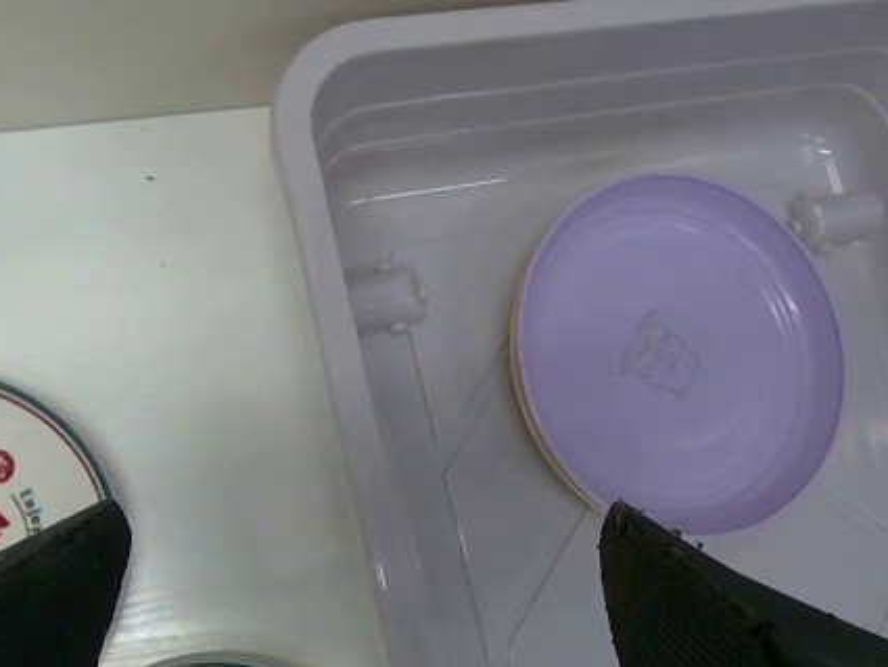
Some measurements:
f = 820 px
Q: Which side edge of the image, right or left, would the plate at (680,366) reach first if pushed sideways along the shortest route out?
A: right
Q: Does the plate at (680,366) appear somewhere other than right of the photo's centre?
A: no
